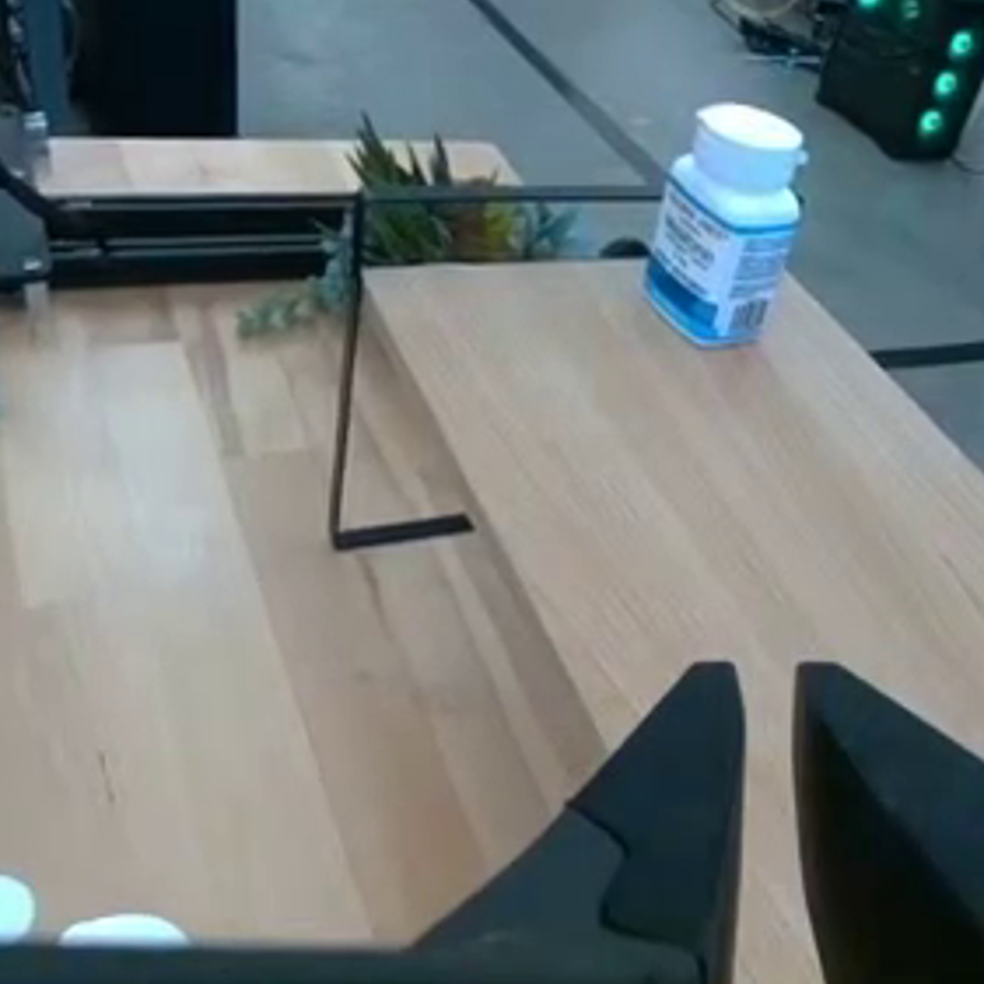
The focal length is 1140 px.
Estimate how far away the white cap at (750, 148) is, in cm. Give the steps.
Actual size ≈ 4.3 cm
Opposite edges: (694, 139), (804, 158)
Size in pixels = √((804 − 694)² + (158 − 139)²) = 112 px
Distance = focal length × actual size / size in pixels = 1140 × 4.3 / 112 = 43.8 cm
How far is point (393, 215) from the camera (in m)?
0.61
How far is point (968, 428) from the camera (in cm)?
244.5
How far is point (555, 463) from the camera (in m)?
0.38
